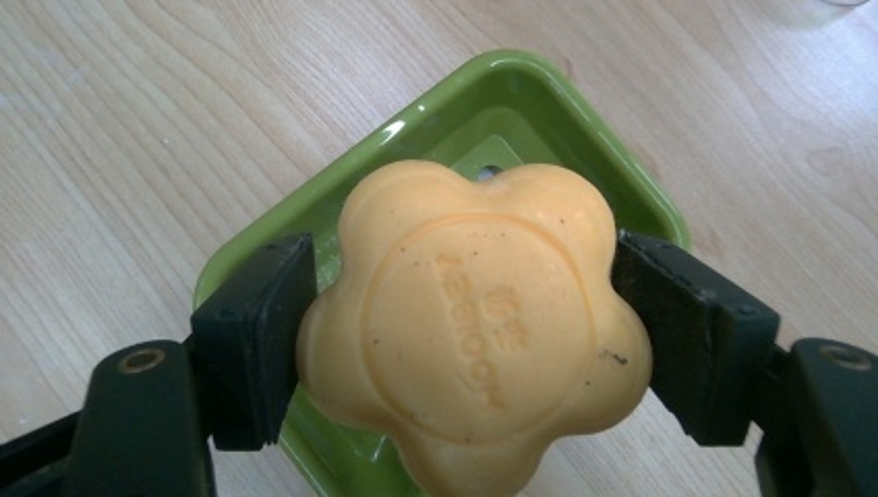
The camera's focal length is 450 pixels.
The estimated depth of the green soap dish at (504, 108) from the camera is 0.151 meters.
